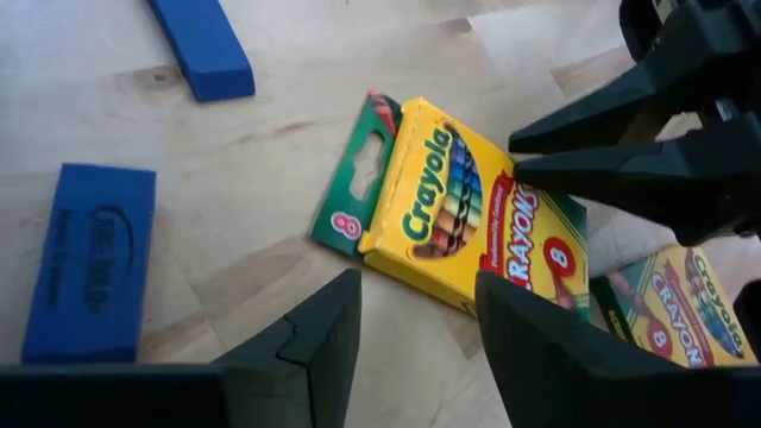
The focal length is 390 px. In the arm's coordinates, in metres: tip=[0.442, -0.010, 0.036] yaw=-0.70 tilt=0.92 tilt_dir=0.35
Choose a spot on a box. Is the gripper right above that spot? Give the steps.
Box: at (458, 220)
Going straight down, the gripper lands at: (379, 298)
Error right in the image ≈ 0.025 m
Error up in the image ≈ 0.029 m
Image right, in the arm's axes = (cos(yaw), sin(yaw)) = (cos(-0.70), sin(-0.70)) = (0.765, -0.644)
Image up, in the arm's axes = (-sin(yaw), cos(yaw)) = (0.644, 0.765)
Move = error right × image right + error up × image up = 0.025 × (0.765, -0.644) + 0.029 × (0.644, 0.765) = (0.038, 0.006) m
Goal = tip + move = (0.442, -0.010) + (0.038, 0.006) = (0.480, -0.004) m
Distance to move = √(0.038² + 0.006²) = 0.038 m
Lined up (within 0.02 m)? 0.038 ≥ 0.02, so no
